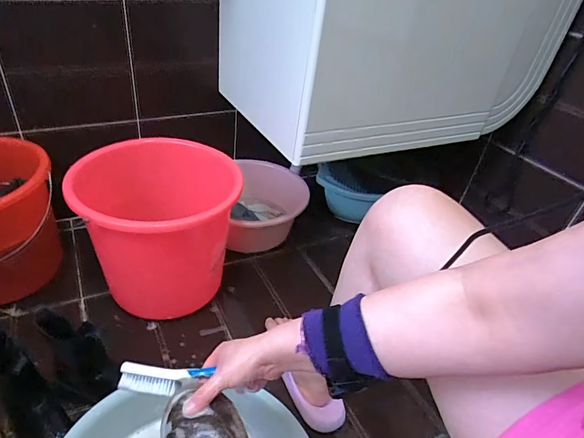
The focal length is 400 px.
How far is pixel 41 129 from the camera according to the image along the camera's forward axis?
1.019 metres

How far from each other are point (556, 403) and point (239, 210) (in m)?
0.978

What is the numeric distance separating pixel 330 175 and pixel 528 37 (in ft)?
1.869

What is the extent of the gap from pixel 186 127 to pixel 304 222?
46.6 centimetres

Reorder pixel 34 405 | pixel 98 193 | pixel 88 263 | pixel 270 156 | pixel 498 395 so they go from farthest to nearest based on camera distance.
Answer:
pixel 270 156 > pixel 88 263 > pixel 98 193 > pixel 34 405 > pixel 498 395

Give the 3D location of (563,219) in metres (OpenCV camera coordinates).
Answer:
(0.743, 0.007, 1.208)

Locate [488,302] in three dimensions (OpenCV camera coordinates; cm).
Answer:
(15.7, 6.9, 34.4)

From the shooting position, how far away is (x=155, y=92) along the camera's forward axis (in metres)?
1.121

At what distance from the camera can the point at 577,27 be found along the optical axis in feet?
3.287

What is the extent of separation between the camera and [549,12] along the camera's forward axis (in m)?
0.957

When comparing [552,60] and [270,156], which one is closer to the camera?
[552,60]

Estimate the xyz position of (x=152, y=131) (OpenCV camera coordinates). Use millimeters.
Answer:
(-430, -264, 1205)

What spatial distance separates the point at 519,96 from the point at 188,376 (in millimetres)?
1032

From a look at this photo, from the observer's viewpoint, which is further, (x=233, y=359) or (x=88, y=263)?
(x=88, y=263)

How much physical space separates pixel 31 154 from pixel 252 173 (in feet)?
2.059

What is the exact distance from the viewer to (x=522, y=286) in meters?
0.322

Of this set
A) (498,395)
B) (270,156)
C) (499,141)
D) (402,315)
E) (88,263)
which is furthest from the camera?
(270,156)

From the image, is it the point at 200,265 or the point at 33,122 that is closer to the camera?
the point at 200,265

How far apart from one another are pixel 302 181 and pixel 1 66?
84.4cm

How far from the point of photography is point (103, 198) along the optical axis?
0.774m

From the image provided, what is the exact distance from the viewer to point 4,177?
0.965 metres

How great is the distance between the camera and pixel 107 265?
0.842m

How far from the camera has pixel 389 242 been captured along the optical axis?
1.707 feet
